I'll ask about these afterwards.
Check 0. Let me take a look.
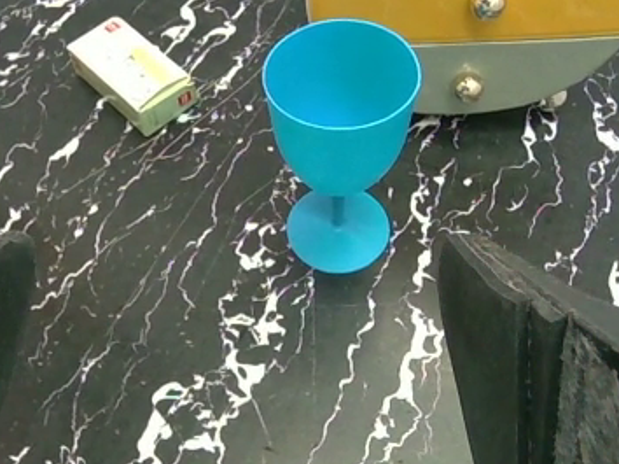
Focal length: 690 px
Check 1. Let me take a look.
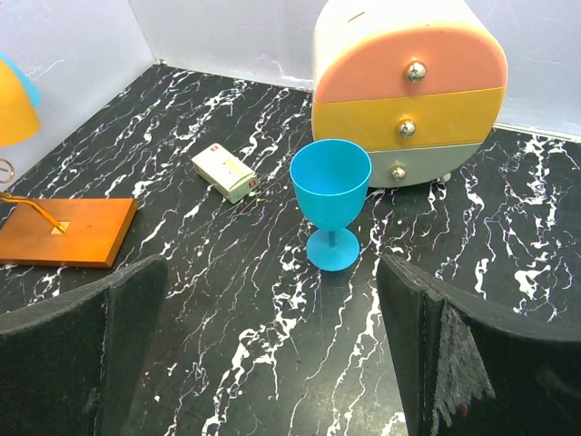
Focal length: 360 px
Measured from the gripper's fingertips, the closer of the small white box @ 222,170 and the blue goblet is the blue goblet.
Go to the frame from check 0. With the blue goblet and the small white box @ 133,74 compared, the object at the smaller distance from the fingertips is the blue goblet.
